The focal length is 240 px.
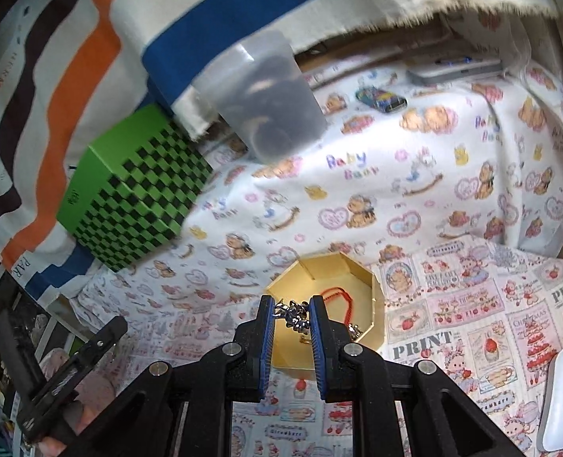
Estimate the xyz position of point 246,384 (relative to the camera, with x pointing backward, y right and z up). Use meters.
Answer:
(-0.064, -0.012, -0.049)

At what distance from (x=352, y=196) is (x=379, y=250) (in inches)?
2.99

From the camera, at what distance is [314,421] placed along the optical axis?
6.19 inches

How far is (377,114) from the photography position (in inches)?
6.77

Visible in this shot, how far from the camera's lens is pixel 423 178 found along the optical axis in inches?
6.74

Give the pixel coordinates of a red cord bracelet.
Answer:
(337, 290)

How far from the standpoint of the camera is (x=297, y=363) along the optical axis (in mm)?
208

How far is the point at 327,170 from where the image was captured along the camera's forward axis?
0.597 feet

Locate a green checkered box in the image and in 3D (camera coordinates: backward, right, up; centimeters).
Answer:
(133,194), at (-19.6, -13.8, 3.3)

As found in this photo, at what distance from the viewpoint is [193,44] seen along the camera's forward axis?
6.70 inches

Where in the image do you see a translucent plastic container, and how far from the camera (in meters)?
(268, 100), 0.173 meters

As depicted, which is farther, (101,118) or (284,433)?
(101,118)

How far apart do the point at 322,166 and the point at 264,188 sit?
0.179 ft

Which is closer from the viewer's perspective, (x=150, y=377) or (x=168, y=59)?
(x=150, y=377)

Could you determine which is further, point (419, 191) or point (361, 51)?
point (361, 51)

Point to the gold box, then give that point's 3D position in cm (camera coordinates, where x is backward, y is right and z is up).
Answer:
(331,270), at (-25.7, 5.4, -4.5)

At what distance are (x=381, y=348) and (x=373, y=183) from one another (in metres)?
0.141

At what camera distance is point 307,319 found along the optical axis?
0.125 m

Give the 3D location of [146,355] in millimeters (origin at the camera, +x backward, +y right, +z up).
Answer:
(-349, -249, -227)

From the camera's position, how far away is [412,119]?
0.482ft

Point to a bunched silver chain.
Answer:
(296,319)

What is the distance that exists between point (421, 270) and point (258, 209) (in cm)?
16.9
